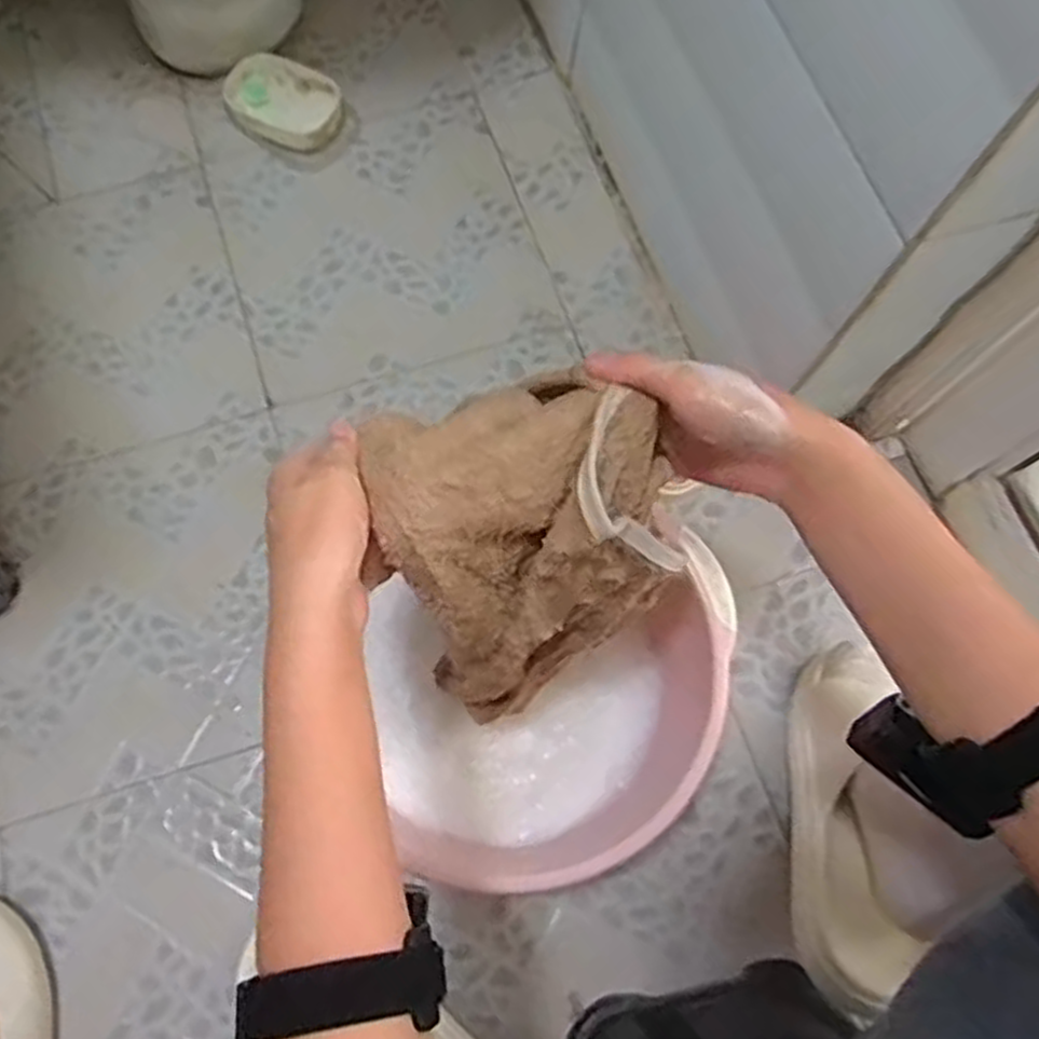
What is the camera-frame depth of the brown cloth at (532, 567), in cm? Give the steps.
Edges: (465, 401), (537, 695)
Real size parallel to the image plane ≈ 18.7 cm
Apparent size = √((537 − 465)² + (695 − 401)²) = 303 px
Focal length ≈ 840 px
Depth = focal length × real size ÷ apparent size = 840 × 18.7 ÷ 303 = 51.8 cm
